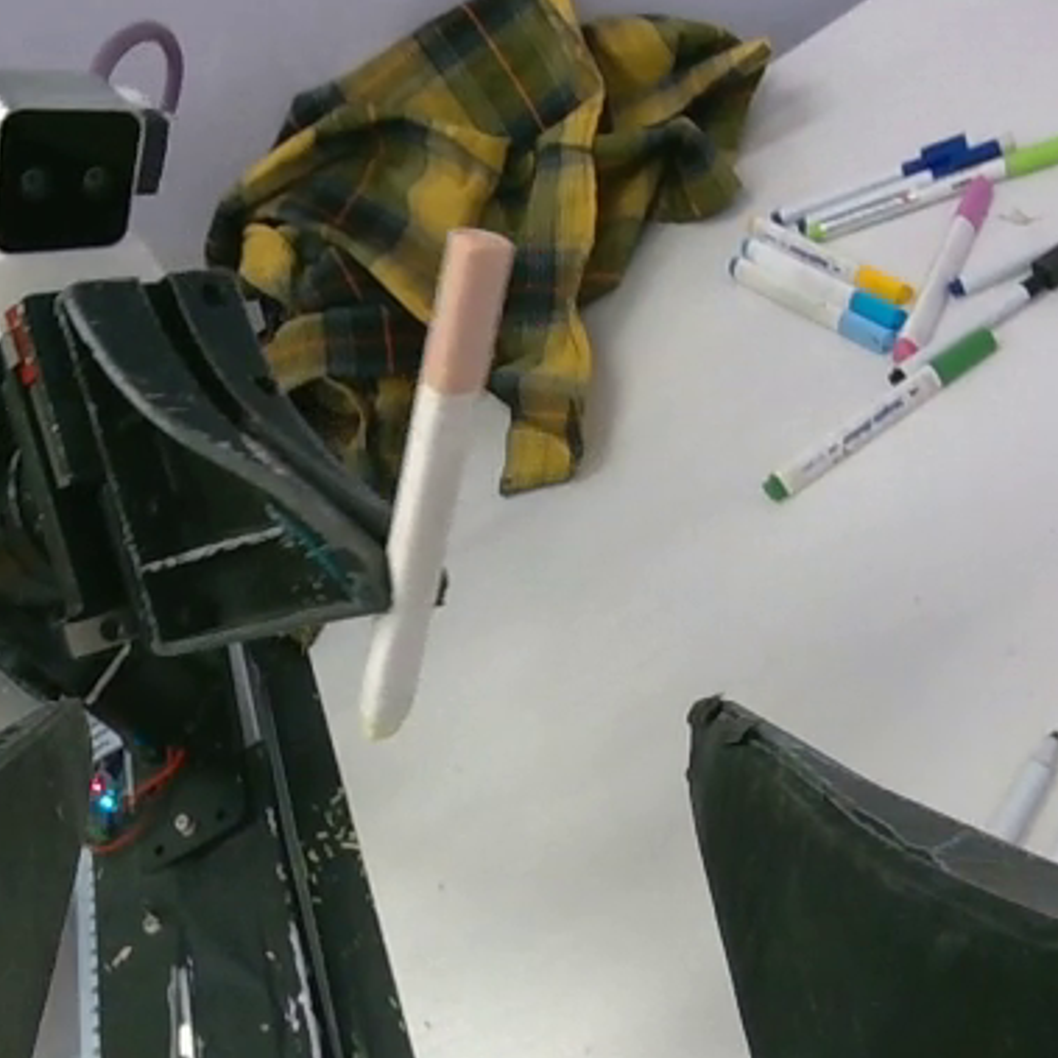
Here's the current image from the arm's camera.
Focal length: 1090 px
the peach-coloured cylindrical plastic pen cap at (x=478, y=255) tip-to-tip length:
3.0 centimetres
